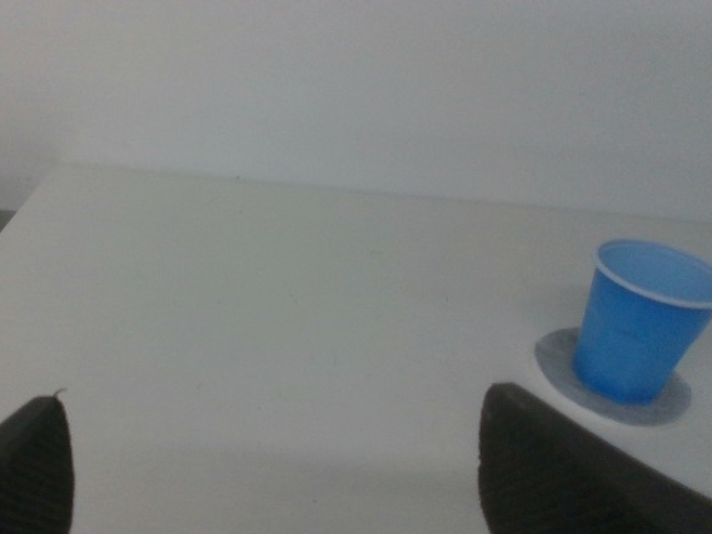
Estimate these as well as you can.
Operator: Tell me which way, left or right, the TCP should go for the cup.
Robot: My answer: right.
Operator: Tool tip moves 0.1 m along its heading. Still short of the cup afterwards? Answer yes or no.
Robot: Yes.
